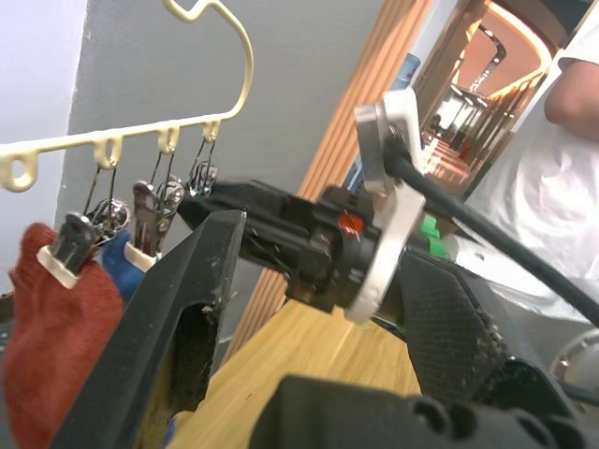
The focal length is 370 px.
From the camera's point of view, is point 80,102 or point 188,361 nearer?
point 188,361

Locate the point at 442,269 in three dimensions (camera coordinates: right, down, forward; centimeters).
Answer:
(3.4, 1.0, 8.6)

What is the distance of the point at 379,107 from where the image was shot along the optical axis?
13.6 cm

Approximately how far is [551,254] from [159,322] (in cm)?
94.0

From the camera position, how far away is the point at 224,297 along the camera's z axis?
67 mm

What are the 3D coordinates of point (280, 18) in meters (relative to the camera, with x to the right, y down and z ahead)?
(-0.027, -0.343, 0.601)

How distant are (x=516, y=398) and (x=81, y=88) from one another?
782 mm

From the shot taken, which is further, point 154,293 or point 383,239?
point 383,239

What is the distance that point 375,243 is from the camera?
0.500ft

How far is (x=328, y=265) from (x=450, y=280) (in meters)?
0.076

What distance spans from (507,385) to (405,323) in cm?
3.4

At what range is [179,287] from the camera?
0.216ft

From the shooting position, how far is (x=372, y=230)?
155 millimetres

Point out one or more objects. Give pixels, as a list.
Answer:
- white sleeve (584, 47)

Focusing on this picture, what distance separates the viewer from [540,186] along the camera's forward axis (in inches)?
32.46

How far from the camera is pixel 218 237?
0.080m

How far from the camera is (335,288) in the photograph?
15.7cm

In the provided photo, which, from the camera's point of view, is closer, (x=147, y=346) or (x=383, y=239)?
(x=147, y=346)
